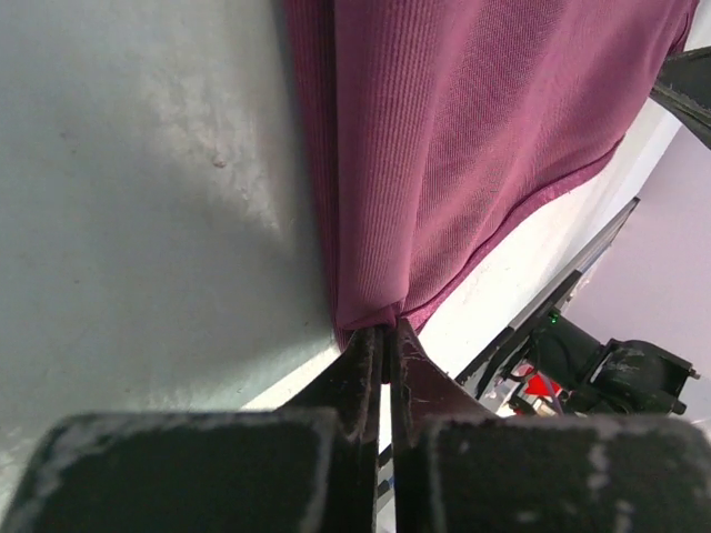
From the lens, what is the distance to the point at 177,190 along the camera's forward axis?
69mm

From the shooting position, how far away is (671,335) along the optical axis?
70.8 cm

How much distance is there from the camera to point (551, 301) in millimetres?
483

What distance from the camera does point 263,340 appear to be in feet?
0.363

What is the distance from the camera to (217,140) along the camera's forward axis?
69mm

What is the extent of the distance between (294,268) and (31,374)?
0.159 feet

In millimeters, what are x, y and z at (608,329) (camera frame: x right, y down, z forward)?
(432, 107, 779)

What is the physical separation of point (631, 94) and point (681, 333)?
654 millimetres

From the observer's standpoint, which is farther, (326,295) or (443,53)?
(326,295)

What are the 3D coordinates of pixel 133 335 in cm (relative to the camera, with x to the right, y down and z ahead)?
(-3.5, 1.1, 7.9)

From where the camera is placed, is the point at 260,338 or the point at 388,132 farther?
the point at 260,338

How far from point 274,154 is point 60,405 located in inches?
2.00

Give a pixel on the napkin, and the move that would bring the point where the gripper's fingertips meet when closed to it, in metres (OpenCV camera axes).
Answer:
(454,144), offset (0.015, -0.050, -0.029)

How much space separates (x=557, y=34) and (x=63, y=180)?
0.120 metres

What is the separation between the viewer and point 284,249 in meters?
0.096

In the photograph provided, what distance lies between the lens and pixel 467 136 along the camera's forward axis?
121 millimetres

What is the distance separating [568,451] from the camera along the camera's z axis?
1.21 inches

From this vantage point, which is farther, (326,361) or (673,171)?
(673,171)
